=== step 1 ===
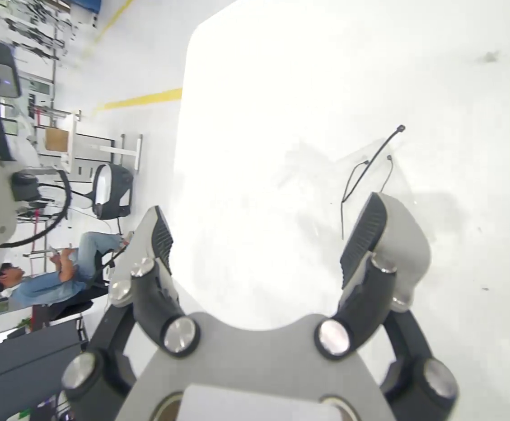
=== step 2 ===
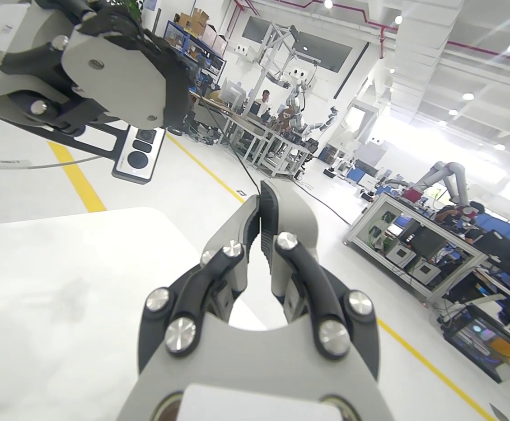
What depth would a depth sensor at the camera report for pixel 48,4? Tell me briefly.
I'd estimate 0.10m.
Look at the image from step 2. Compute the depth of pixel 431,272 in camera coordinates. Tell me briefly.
Depth: 2.59m.
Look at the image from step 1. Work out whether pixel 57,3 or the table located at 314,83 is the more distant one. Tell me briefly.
That would be pixel 57,3.
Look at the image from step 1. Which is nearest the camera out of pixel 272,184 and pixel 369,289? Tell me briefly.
Pixel 369,289, by the look of it.
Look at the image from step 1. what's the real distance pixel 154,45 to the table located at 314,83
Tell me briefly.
Looks like 2.87m.
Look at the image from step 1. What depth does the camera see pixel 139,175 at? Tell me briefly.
Roughly 2.53m.
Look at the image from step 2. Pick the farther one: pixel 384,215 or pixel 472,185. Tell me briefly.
Pixel 472,185 sits farther back.
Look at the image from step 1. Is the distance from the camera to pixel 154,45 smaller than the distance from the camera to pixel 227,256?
Nope
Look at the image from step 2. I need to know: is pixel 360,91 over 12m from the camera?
Nope
